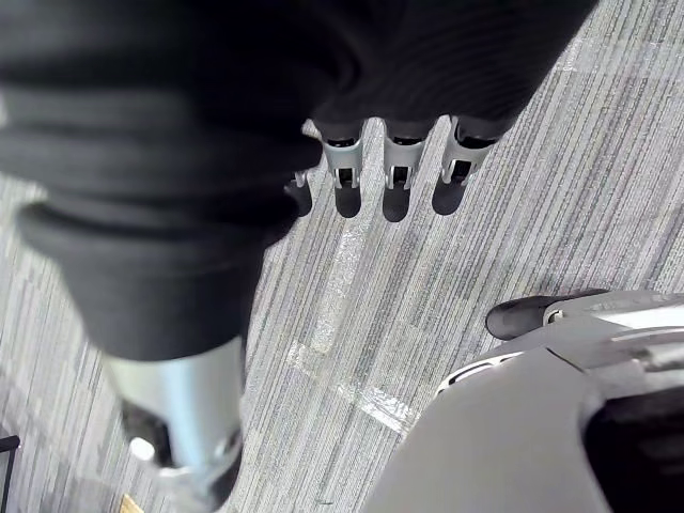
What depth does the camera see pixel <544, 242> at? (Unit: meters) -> ~0.539m
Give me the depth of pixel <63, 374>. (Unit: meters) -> ~1.037m
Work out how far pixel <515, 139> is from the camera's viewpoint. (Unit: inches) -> ~21.7in
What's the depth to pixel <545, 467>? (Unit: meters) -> ~0.119m
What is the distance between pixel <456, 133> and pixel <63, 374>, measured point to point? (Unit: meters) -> ~1.357m
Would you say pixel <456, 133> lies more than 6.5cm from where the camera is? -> Yes
